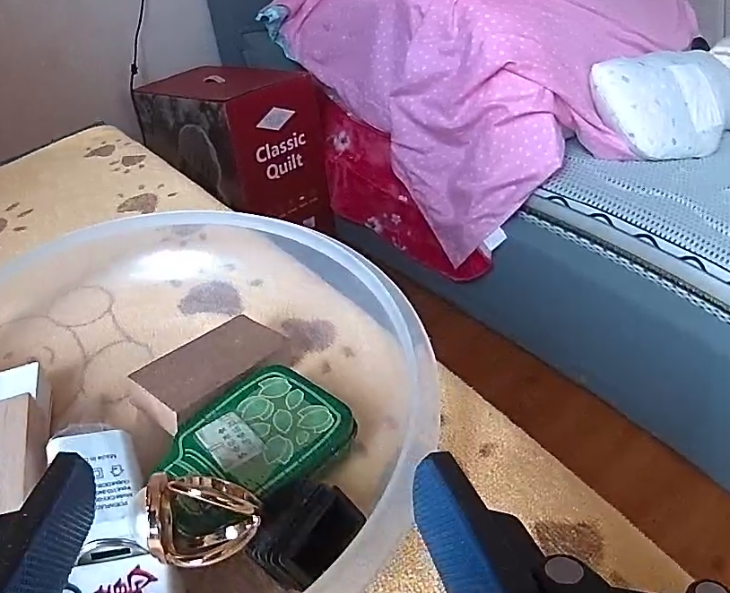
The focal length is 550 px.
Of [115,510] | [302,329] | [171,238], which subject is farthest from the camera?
[171,238]

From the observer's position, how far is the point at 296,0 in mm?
1417

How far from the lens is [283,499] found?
14.9 cm

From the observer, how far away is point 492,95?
3.255 ft

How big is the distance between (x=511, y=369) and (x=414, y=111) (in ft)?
1.90

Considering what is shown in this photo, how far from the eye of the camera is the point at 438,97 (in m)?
1.08

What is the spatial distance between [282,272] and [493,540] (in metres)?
0.19

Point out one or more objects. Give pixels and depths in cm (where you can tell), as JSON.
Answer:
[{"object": "green tin", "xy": [271, 427], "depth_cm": 16.9}, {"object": "pink quilt", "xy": [478, 42], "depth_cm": 97.5}, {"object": "brown-topped block", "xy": [206, 369], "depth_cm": 18.7}, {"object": "tub", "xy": [411, 328], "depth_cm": 18.5}, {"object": "white charger", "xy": [97, 460]}, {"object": "gold ring", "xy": [199, 522]}]

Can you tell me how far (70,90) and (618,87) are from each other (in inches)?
57.25

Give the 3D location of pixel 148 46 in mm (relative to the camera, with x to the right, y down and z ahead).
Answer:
(-637, -788, 1491)

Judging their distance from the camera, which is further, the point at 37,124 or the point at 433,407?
the point at 37,124

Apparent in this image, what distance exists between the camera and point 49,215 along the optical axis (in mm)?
340

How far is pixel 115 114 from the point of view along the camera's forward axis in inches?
59.53

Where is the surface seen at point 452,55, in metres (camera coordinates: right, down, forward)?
(0.190, -0.477, 1.024)

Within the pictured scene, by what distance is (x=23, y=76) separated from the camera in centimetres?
127.9

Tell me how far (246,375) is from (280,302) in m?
0.06

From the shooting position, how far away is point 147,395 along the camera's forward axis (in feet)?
0.57

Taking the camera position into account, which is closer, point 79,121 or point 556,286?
point 556,286
